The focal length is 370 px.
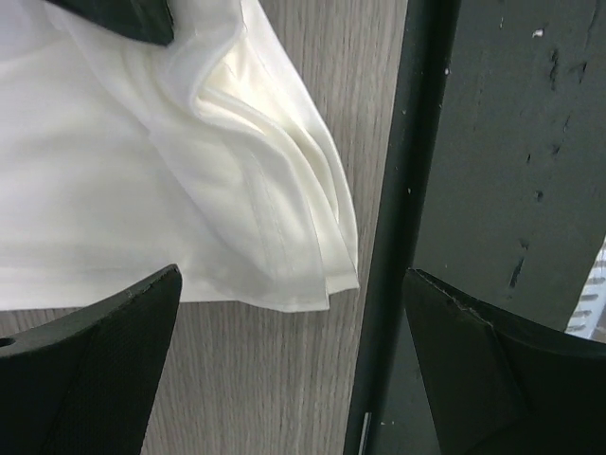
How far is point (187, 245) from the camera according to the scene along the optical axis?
0.160 m

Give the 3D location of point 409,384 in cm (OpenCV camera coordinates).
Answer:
(6.1, 8.9, 21.4)

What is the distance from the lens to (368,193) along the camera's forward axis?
164 mm

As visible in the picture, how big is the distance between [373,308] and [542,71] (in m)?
0.130

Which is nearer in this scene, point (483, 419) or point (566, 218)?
point (483, 419)

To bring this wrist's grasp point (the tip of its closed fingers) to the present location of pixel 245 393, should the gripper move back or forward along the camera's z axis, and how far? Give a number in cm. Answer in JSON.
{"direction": "forward", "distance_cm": 5.0}

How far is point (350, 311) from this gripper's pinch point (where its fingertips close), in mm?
53

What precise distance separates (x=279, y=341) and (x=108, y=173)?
111mm

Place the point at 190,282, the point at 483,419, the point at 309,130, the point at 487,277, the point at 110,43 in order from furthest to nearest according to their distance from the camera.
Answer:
the point at 487,277, the point at 190,282, the point at 309,130, the point at 110,43, the point at 483,419

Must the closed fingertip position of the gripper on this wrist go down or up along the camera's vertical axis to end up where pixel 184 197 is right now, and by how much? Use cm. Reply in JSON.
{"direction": "up", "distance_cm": 3.1}

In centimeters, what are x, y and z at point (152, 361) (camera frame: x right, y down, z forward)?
(-4.9, 4.3, 12.1)

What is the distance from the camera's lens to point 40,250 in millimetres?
150

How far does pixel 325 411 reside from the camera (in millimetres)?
214

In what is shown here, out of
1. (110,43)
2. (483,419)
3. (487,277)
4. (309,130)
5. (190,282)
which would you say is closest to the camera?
(483,419)

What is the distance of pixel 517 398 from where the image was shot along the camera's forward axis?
0.075m

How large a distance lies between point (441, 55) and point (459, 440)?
0.135m

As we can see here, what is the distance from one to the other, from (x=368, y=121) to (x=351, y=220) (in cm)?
4.2

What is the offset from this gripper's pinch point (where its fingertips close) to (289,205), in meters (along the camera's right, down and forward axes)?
(-0.002, -0.027, -0.013)

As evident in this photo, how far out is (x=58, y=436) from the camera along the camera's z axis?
73 millimetres

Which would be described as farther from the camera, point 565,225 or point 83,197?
point 565,225

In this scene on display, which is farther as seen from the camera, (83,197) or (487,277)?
(487,277)

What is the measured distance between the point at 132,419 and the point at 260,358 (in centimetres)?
9.1

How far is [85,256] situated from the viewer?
0.154 metres

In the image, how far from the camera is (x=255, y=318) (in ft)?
0.593

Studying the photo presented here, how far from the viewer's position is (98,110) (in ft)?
0.437

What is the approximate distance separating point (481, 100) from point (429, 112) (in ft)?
0.073

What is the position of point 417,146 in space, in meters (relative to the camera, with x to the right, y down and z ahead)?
(0.049, -0.036, 0.161)
